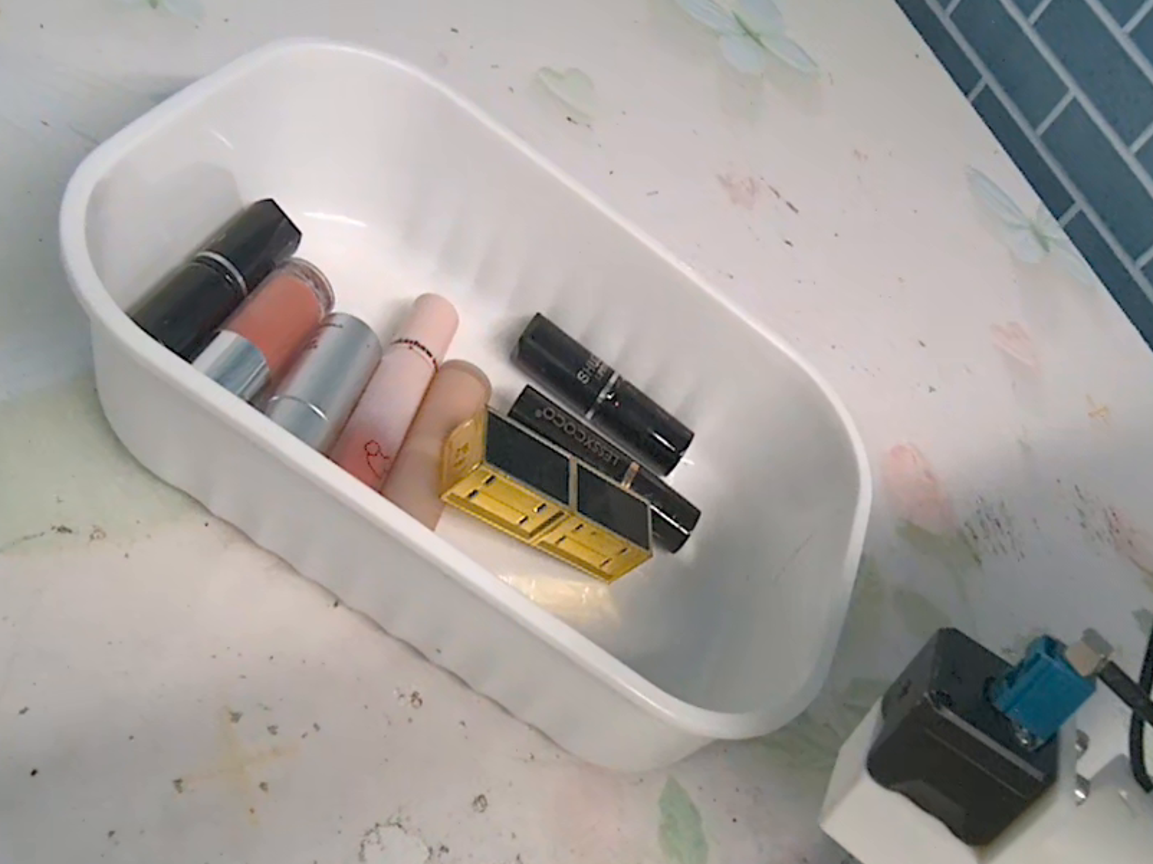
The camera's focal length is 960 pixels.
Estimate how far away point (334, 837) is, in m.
0.27
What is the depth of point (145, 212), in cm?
28.0
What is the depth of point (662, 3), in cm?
58.4
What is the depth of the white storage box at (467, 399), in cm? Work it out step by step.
Actual span ~ 16.5 cm
Opposite edges: (337, 593), (601, 202)
Apparent span = sqrt((601 - 337)**2 + (593 - 202)**2) = 472 px
Distance = focal length * actual span / apparent span = 960 * 16.5 / 472 = 33.6 cm
